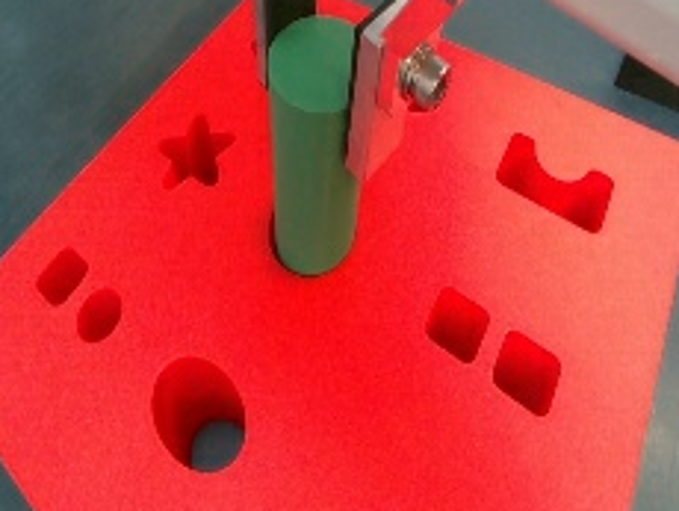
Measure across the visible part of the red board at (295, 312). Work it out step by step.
Physical size ≈ 24.9 cm
Opposite edges: (6, 255), (652, 383)
Size in pixels = √((652 - 6)² + (383 - 255)²) = 659 px
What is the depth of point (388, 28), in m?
0.109
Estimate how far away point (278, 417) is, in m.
0.156
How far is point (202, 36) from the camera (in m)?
0.310
